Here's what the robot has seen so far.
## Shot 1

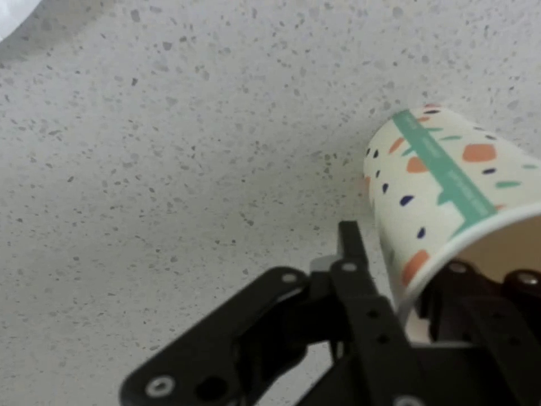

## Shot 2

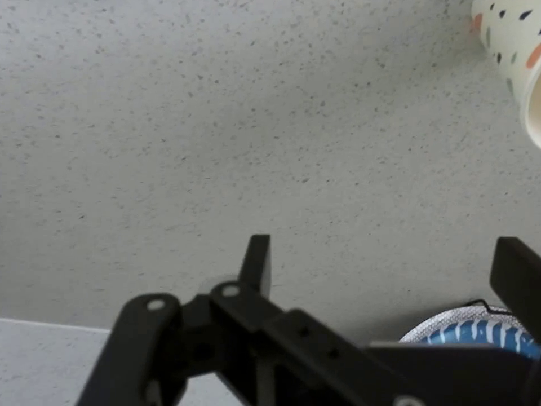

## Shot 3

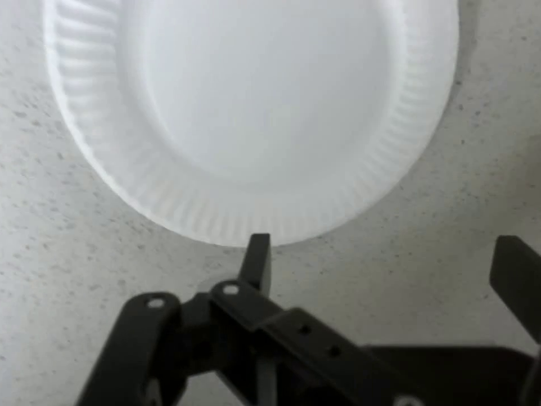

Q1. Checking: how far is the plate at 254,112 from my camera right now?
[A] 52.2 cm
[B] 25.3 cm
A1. [B]

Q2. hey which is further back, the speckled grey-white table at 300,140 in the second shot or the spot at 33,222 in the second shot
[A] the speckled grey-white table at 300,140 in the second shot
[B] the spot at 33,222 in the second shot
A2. [B]

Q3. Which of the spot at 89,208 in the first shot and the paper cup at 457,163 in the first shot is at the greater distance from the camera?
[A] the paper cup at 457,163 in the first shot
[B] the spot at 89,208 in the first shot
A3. [B]

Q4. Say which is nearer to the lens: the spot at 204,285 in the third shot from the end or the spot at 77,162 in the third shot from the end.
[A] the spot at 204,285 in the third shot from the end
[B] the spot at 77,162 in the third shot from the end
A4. [B]

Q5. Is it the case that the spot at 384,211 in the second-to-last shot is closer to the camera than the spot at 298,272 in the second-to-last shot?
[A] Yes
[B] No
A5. [A]

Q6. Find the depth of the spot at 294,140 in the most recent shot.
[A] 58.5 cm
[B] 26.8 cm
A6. [B]

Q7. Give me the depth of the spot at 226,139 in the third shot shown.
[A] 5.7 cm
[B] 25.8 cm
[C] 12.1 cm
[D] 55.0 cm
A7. [B]

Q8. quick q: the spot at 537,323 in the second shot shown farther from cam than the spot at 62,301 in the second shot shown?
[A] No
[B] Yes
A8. [A]

